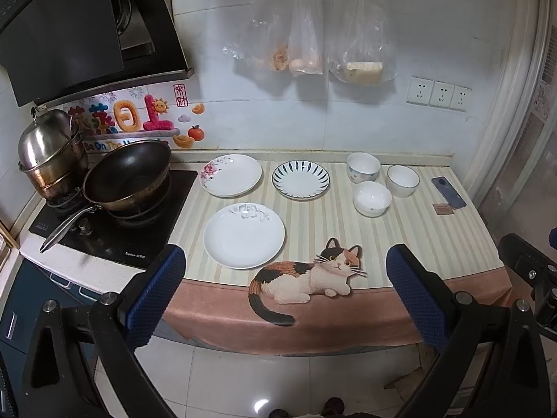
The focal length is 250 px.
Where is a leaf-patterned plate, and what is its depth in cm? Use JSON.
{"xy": [297, 179], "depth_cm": 79.7}
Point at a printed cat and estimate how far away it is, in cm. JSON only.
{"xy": [288, 282], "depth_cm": 52.0}
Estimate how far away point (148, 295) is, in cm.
7.7
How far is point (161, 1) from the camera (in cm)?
39.2
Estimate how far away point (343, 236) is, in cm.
62.0
